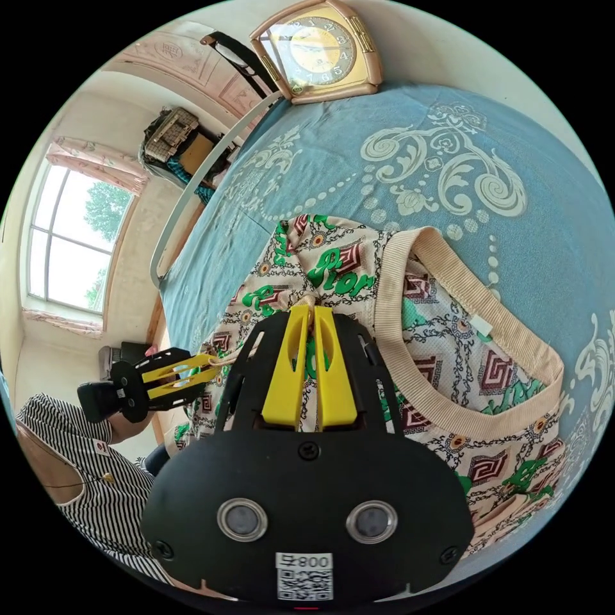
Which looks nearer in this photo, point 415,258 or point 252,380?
point 252,380

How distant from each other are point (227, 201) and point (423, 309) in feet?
1.916

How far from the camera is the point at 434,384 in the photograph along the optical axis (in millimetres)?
144

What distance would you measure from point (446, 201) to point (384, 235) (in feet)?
0.334

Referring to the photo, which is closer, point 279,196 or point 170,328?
point 279,196

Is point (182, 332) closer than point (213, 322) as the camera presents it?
No

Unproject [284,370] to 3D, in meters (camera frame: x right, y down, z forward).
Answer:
(-0.009, 0.025, 0.076)

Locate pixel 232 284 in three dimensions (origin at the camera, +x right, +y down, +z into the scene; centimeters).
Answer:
(-15.1, -5.8, 35.2)

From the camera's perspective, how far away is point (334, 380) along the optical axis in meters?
0.073

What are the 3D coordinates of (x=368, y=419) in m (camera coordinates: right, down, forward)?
(0.023, 0.040, 0.058)

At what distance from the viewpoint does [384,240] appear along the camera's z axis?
17.9 cm

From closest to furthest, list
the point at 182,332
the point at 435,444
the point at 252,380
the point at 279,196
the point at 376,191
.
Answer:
1. the point at 252,380
2. the point at 435,444
3. the point at 376,191
4. the point at 279,196
5. the point at 182,332

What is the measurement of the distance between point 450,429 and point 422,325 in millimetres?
113

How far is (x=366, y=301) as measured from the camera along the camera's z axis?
0.639ft

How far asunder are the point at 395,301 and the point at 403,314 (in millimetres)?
16

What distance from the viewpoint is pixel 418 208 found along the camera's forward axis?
17.6 cm

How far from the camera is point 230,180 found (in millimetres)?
489

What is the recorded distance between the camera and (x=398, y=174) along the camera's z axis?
7.60 inches

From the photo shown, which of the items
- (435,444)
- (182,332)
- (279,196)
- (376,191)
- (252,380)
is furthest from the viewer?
(182,332)

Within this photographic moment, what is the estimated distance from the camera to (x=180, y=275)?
561 mm

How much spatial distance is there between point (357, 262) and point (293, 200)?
196 mm

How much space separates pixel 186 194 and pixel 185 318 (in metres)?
0.461

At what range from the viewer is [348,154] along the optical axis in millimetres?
247
